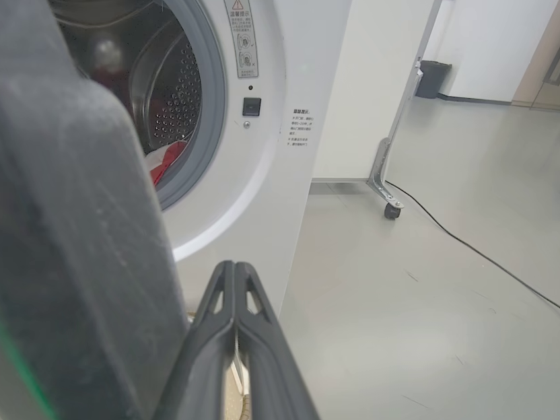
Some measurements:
Input: Please estimate how far pixel column 274, row 217 lies from pixel column 514, row 1. (Unit: centimetres)
Output: Approximately 360.2 cm.
Input: Distance of pixel column 242, row 191 relative to pixel column 269, row 77 (centimetres)?
Output: It comes to 13.9 cm.
Input: From this vantage point, how far off is pixel column 242, row 191 (centimetres)?
Output: Roughly 42.5 cm.
Input: Is the separation between pixel column 208, row 85 and the camera under 48 cm?
Output: yes
Input: How far is pixel column 514, row 1 from me, looking through this camera (centimetres)?
Output: 297.5 cm.
Input: How far do you reckon pixel column 208, row 85 is from pixel column 384, row 352 (centimetres)?
Output: ~58.7 cm
